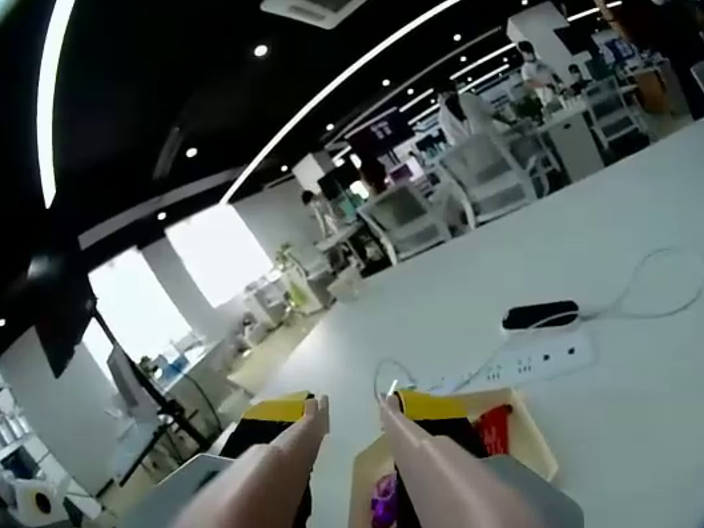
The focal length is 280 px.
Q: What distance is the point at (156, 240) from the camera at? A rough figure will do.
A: I'd estimate 417 cm.
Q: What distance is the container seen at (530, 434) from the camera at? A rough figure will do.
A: I'd estimate 18 cm.
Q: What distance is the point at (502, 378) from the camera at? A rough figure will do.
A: I'd estimate 29 cm.
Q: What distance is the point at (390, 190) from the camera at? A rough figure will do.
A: I'd estimate 181 cm.
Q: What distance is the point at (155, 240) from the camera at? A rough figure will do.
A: I'd estimate 415 cm.
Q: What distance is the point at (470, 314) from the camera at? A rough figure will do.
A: I'd estimate 46 cm.
